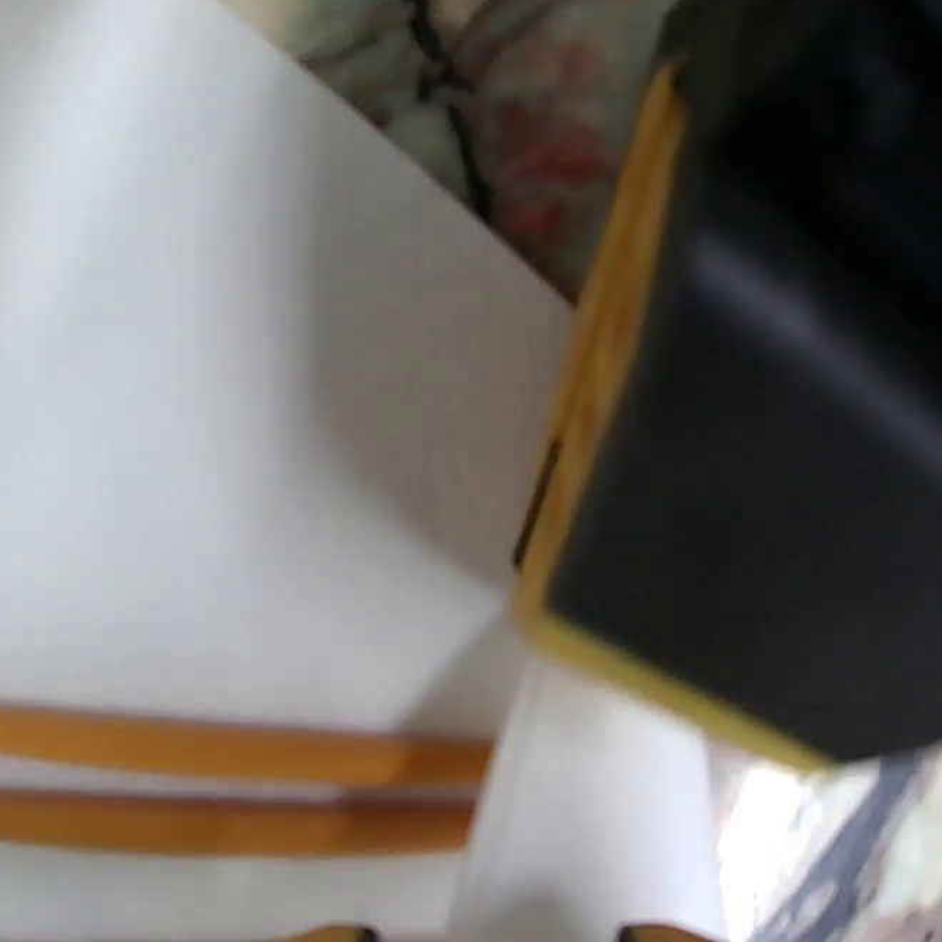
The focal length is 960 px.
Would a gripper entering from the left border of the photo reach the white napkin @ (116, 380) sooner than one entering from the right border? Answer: Yes.
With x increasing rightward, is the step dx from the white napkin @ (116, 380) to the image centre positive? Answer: Yes.
